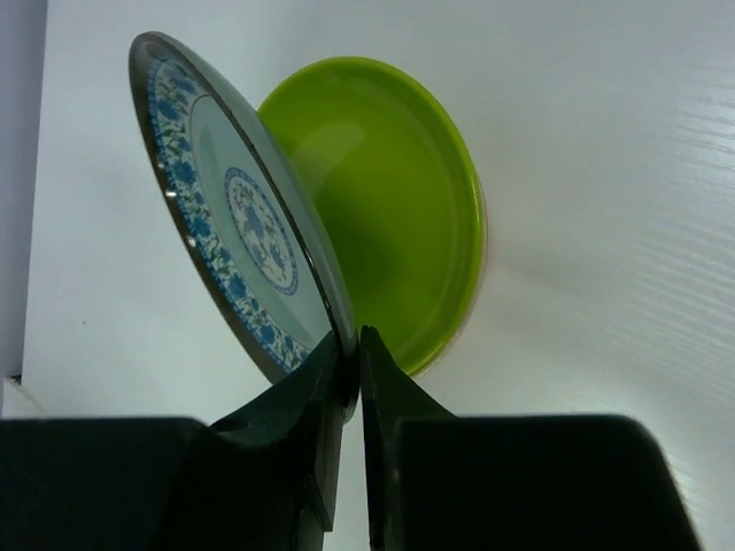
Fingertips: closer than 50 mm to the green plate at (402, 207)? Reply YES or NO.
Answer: NO
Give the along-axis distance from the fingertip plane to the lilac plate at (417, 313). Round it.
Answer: I don't see the lilac plate anywhere in the frame.
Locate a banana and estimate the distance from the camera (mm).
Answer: This image doesn't seem to have a banana in it.
